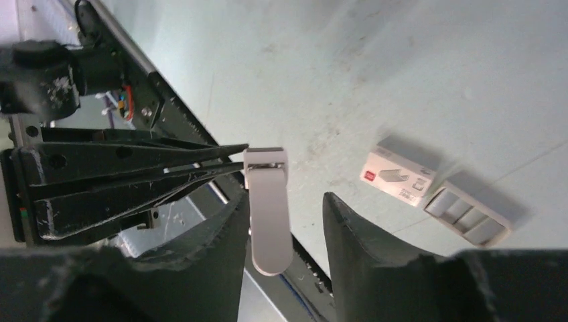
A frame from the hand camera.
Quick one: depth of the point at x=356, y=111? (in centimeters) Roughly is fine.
26 cm.
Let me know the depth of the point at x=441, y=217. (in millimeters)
Depth: 237 mm.
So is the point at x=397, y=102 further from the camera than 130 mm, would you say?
Yes
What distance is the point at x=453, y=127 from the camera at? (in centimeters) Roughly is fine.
Close to 22 cm.
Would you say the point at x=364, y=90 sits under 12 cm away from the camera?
No
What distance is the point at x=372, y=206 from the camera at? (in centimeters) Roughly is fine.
Depth: 29 cm.
